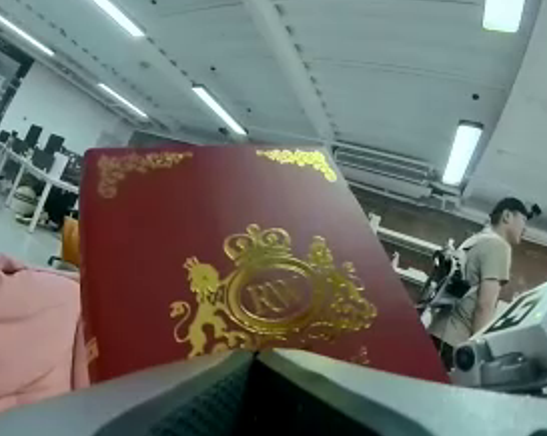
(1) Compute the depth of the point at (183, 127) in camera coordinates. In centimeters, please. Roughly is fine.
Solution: Approximately 503 centimeters.
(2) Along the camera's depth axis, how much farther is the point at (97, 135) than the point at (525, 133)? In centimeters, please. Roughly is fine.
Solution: 239 centimeters more distance.
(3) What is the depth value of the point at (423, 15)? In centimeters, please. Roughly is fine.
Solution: That's 174 centimeters.
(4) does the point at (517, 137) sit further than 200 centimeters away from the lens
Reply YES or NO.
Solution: YES.
